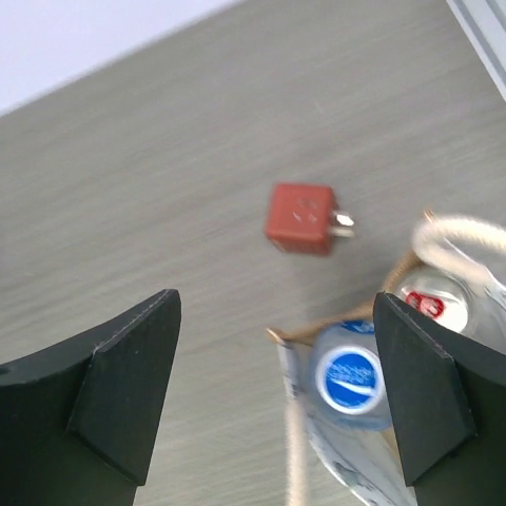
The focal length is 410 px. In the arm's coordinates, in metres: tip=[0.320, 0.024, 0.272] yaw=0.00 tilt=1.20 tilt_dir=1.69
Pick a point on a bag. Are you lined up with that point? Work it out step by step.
Bag: at (359, 455)
Going straight down, the gripper lands at: (354, 352)
Offset right in the image ≈ 0.014 m
Offset up in the image ≈ -0.070 m
Image right, in the arm's axes = (cos(yaw), sin(yaw)) = (cos(0.00), sin(0.00)) = (1.000, 0.000)
Image up, in the arm's axes = (-sin(yaw), cos(yaw)) = (0.000, 1.000)
Move = offset right × image right + offset up × image up = 0.014 × (1.000, 0.000) + (-0.070) × (0.000, 1.000) = (0.014, -0.070) m
New position = tip + move = (0.320, 0.024) + (0.014, -0.070) = (0.334, -0.046) m
Length of the move = √(0.014² + (-0.070)²) = 0.071 m
Lined up (within 0.02 m)? 0.071 ≥ 0.02, so no
